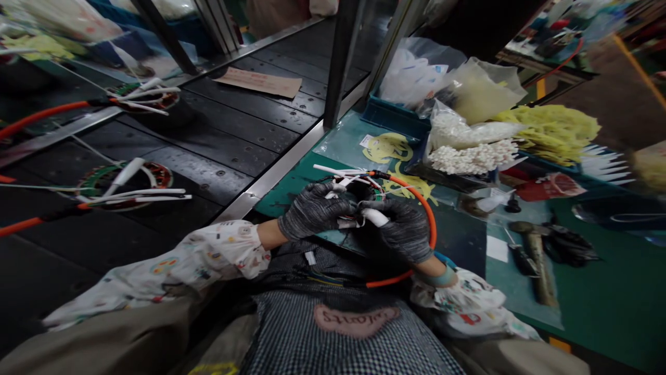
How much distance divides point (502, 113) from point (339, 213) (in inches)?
20.72

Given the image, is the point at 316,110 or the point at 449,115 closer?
the point at 449,115

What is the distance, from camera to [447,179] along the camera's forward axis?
1.369ft

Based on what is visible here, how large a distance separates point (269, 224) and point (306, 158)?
0.225 m

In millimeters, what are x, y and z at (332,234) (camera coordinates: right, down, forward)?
(4, 125, 331)

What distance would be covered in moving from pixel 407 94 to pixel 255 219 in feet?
1.806

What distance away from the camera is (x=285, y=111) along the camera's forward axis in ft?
1.551

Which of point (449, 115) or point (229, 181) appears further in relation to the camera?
point (229, 181)

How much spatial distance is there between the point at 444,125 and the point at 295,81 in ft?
1.604

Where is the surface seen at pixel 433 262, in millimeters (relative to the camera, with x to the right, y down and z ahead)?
(146, 140, 232)

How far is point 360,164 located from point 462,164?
20.9 cm

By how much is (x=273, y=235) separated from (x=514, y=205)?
0.595 meters

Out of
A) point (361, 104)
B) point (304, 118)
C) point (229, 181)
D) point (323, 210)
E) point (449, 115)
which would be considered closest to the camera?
point (323, 210)

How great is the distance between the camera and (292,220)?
0.867 feet

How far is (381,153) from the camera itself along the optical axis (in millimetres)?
447

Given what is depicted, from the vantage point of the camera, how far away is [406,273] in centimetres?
31.5

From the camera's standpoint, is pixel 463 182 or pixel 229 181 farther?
pixel 463 182

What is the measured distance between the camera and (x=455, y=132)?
304mm

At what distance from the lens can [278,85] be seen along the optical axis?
510 millimetres

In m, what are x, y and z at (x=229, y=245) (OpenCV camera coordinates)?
(-0.143, 0.108, 0.231)

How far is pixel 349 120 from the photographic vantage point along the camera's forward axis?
486 millimetres

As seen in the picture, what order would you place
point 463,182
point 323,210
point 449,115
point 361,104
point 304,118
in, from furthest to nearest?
1. point 361,104
2. point 304,118
3. point 463,182
4. point 449,115
5. point 323,210

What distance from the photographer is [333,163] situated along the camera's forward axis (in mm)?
412
